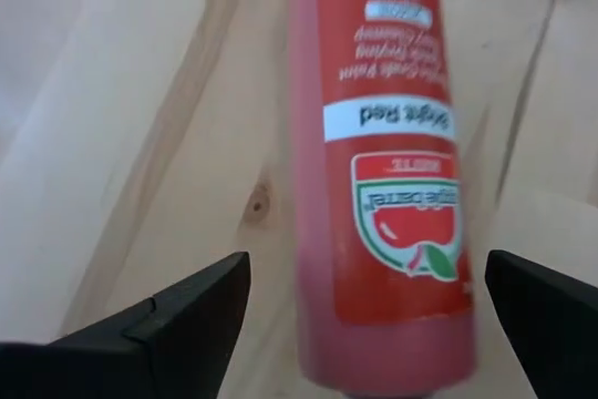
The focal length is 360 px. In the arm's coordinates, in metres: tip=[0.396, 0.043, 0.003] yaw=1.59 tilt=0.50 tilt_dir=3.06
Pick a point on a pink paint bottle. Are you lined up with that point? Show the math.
Pink paint bottle: at (385, 303)
Where the gripper would land: (369, 265)
Gap right in the image ≈ -0.001 m
Gap up in the image ≈ -0.008 m
Image right, in the arm's axes = (cos(yaw), sin(yaw)) = (cos(1.59), sin(1.59)) = (-0.019, 1.000)
Image up, in the arm's axes = (-sin(yaw), cos(yaw)) = (-1.000, -0.019)
Move = gap right * image right + gap up * image up = -0.001 * (-0.019, 1.000) + (-0.008) * (-1.000, -0.019) = (0.008, -0.001) m
Target = tip + move = (0.396, 0.043) + (0.008, -0.001) = (0.404, 0.042) m
Length of the move = sqrt(0.008^2 + (-0.001)^2) = 0.008 m
Lined up (within 0.02 m)? 0.008 < 0.02, so yes
